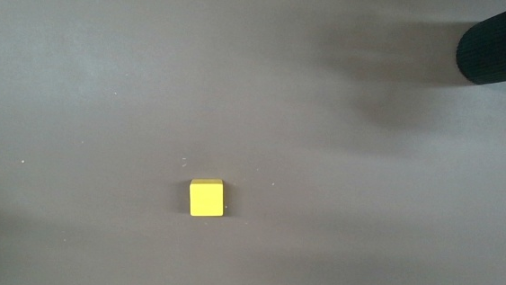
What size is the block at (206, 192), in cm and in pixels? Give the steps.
True size ≈ 5.6 cm
Opposite edges: (206, 179), (206, 216)
Size in the image = 216 - 179 = 37 px
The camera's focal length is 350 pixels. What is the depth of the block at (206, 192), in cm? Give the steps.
Distance from the camera = focal length * true size / size in the image = 350 * 5.6 / 37 = 53.0 cm
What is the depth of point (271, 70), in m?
0.546
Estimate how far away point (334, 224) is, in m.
0.582
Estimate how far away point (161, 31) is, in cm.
53.8
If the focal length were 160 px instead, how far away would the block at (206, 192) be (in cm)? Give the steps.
Distance from the camera = focal length * true size / size in the image = 160 * 5.6 / 37 = 24.2 cm
